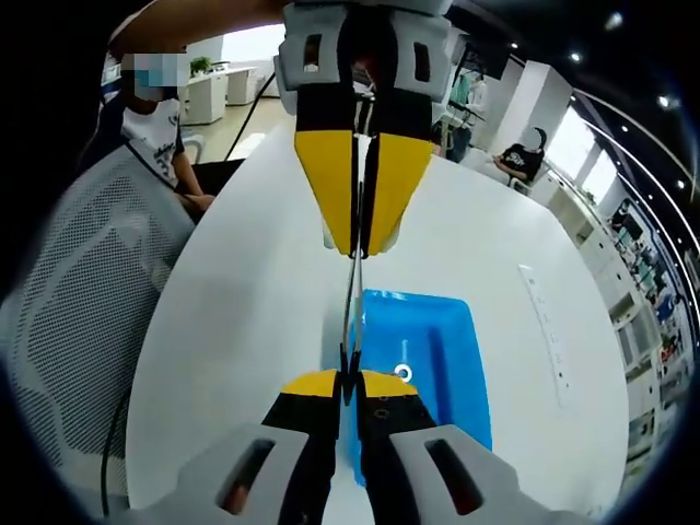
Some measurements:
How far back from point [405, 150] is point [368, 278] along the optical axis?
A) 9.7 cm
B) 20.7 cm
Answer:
B) 20.7 cm
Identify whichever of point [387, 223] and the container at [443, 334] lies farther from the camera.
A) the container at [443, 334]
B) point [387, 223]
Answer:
A) the container at [443, 334]
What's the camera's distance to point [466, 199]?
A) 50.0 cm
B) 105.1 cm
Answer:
A) 50.0 cm
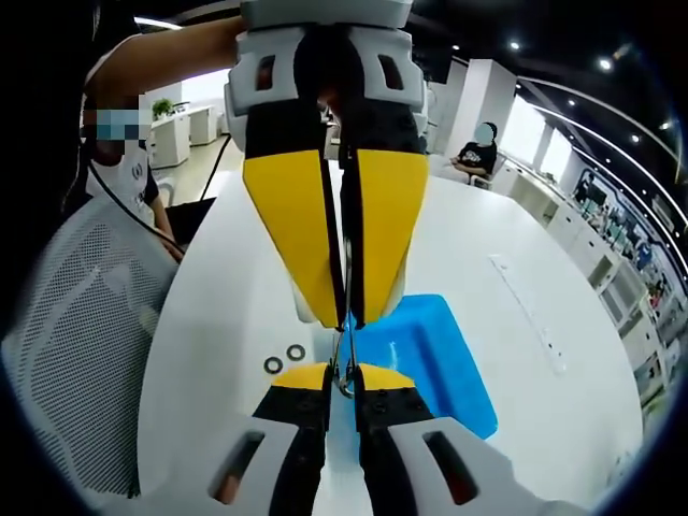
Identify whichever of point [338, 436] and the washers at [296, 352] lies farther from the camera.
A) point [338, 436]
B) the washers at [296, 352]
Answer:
B) the washers at [296, 352]
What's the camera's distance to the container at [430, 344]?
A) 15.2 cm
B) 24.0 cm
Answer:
B) 24.0 cm
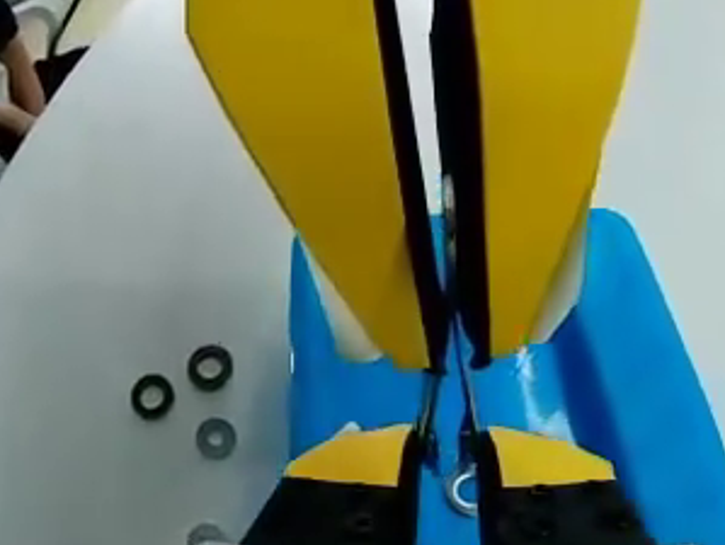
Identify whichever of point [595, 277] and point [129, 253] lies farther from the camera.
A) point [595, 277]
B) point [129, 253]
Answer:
B) point [129, 253]
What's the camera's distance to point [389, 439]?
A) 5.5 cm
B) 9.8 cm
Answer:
B) 9.8 cm
